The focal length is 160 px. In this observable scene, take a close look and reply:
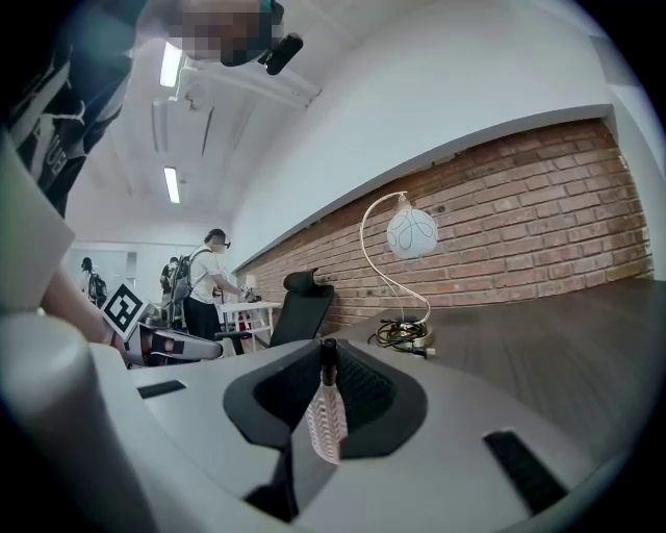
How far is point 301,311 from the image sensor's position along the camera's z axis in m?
1.055

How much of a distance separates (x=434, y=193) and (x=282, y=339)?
1261 millimetres

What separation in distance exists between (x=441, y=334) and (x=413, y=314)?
0.231 meters

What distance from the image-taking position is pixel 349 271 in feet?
3.324

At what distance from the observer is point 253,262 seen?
8.430 ft

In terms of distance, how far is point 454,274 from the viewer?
57.8cm

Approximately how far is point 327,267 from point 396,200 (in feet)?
2.169

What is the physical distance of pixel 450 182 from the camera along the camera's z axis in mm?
577

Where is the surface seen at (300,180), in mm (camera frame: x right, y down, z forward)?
(-282, -721, 1254)

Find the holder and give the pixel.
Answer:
[325,421]

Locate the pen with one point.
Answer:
(329, 353)

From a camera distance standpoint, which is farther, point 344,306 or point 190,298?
point 190,298

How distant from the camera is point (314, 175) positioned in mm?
1106

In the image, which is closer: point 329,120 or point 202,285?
point 329,120

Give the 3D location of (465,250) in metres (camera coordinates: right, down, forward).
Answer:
(0.561, -0.056, 0.545)

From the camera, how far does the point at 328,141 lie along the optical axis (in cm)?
100.0

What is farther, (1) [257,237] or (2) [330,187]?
(1) [257,237]

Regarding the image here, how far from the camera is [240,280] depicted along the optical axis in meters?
3.347

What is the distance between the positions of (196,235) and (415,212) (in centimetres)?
491.1
